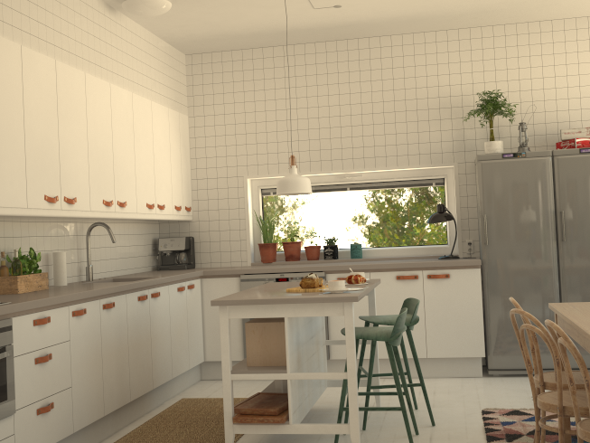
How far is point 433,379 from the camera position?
6385mm

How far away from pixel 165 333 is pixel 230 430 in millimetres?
1682

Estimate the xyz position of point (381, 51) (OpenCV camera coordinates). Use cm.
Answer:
(76, -149, 702)

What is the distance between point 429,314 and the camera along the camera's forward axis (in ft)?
20.9

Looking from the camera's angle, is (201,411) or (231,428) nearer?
(231,428)

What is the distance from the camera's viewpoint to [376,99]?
7032mm

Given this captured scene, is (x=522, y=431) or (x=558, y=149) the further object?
(x=558, y=149)

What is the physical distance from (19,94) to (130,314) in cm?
161

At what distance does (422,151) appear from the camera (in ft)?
22.8

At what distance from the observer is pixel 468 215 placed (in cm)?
688

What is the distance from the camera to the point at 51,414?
4136 millimetres

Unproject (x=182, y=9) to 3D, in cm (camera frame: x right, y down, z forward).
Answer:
(-84, -157, 591)

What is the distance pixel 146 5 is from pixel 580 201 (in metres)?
3.56

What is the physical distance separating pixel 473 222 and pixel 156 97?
2874 mm

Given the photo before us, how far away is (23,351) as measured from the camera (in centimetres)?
389

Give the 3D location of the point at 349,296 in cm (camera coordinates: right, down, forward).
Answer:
(28, 39, 418)

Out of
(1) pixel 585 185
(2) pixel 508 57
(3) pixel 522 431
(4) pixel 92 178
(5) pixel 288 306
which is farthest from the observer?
(2) pixel 508 57

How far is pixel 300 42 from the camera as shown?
7097 millimetres

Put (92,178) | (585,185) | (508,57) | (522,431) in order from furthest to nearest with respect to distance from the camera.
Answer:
(508,57)
(585,185)
(92,178)
(522,431)

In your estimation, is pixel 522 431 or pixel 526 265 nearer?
pixel 522 431

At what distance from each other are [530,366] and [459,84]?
12.3 feet

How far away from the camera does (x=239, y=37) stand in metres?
6.83

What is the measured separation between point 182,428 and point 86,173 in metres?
1.75
